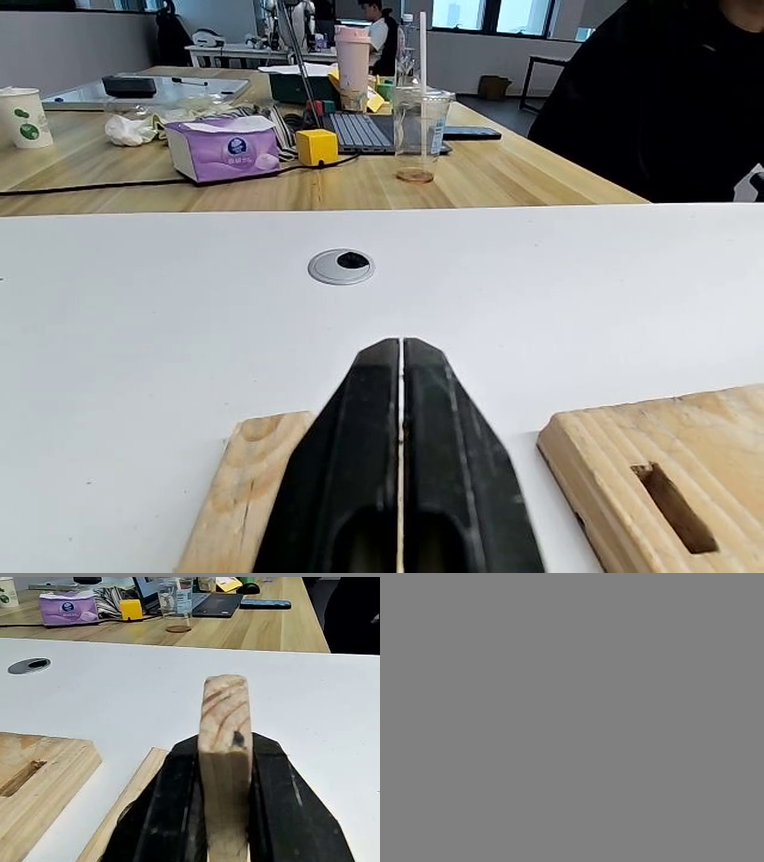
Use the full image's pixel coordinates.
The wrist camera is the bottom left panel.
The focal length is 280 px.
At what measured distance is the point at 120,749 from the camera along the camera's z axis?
0.883ft

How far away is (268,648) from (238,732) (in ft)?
1.712

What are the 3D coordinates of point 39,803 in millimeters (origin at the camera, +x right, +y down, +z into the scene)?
(-103, 58, 206)

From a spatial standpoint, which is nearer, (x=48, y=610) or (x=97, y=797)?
(x=97, y=797)

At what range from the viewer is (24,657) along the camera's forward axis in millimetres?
491

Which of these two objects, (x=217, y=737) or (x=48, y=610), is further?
(x=48, y=610)

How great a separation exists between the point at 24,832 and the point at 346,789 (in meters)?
0.227

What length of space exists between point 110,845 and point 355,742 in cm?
25.5

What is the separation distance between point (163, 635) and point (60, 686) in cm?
30.1

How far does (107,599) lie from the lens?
810 millimetres

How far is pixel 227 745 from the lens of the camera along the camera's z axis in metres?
0.065

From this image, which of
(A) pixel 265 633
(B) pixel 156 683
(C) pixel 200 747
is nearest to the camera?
(C) pixel 200 747

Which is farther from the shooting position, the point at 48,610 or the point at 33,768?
the point at 48,610

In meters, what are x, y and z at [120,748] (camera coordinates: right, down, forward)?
(-0.064, 0.027, 0.271)

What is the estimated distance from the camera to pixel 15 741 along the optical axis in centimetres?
26.1

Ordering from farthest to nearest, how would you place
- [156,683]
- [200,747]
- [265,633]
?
1. [265,633]
2. [156,683]
3. [200,747]

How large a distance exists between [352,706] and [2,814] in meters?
0.328

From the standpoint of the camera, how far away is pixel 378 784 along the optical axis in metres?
0.204

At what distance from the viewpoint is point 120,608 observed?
768mm

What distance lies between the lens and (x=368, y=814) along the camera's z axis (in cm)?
18.3

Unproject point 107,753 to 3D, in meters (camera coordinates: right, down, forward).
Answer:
(-0.075, 0.031, 0.267)

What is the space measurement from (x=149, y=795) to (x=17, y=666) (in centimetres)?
47.9

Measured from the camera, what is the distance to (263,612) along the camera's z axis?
0.788m
